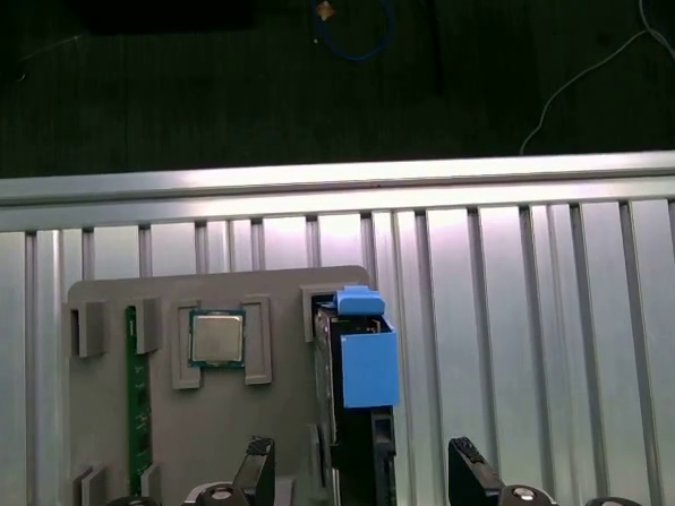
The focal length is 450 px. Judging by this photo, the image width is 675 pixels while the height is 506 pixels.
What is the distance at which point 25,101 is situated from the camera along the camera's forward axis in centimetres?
108.2

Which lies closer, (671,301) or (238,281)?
(238,281)

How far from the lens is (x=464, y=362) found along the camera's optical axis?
0.322 m

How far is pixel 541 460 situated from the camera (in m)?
0.320

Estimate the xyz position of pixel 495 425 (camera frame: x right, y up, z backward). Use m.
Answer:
(0.114, -0.124, -0.320)

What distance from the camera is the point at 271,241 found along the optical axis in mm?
320

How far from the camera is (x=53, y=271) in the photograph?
307mm

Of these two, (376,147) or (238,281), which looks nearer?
(238,281)

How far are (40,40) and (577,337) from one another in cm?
133.0

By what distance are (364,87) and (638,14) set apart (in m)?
0.789

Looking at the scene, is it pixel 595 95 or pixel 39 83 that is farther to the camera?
pixel 595 95

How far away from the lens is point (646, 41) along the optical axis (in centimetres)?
121.6

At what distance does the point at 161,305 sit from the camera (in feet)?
0.989

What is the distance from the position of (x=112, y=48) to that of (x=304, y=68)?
18.86 inches

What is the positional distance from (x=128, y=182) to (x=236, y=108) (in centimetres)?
86.4

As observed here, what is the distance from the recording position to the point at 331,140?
1118 mm

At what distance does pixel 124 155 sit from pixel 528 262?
40.46 inches

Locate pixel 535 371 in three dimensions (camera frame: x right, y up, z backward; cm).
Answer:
(14.4, -8.7, -32.5)

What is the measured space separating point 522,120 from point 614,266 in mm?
943

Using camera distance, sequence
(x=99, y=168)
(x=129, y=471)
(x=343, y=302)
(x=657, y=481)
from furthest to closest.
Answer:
1. (x=99, y=168)
2. (x=657, y=481)
3. (x=129, y=471)
4. (x=343, y=302)

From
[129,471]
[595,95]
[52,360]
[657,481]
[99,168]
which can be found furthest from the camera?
[595,95]

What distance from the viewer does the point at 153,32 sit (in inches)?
44.09

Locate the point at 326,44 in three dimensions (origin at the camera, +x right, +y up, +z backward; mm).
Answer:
(-28, 537, -1155)
